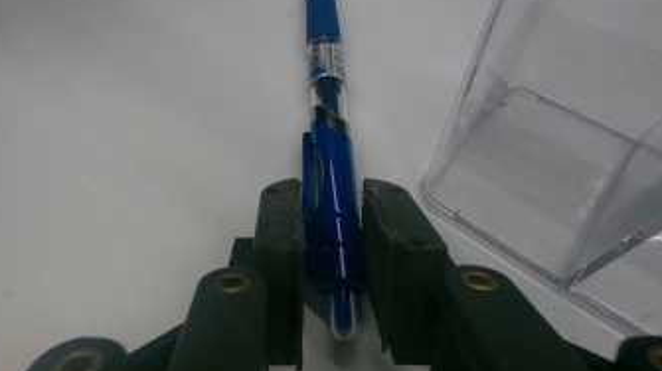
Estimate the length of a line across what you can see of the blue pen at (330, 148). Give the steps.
Real size ≈ 1.1 cm
Opposite edges: (303, 151), (351, 147)
Apparent size = sqrt((351 - 303)^2 + (151 - 147)^2) = 48 px
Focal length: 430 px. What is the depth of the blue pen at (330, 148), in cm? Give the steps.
Distance = focal length * real size / apparent size = 430 * 1.1 / 48 = 9.9 cm
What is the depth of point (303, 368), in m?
0.10
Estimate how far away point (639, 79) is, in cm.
13.9
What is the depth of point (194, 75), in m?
0.15
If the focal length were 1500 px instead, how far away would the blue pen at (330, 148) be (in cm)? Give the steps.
Distance = focal length * real size / apparent size = 1500 * 1.1 / 48 = 34.4 cm
